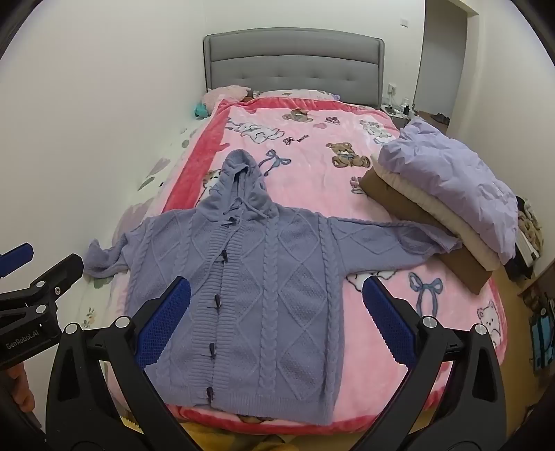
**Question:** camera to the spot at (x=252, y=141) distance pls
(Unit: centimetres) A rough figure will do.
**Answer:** 100 cm, roughly.

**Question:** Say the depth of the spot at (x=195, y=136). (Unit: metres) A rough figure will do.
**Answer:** It's 1.04 m away.

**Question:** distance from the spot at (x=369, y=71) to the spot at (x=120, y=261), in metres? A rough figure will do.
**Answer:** approx 2.08 m

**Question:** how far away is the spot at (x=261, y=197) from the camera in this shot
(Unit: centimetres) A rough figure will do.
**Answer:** 64 cm from the camera.

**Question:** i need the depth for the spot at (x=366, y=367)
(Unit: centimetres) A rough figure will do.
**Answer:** Its depth is about 35 cm.

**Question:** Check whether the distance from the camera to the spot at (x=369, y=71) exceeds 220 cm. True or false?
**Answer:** false

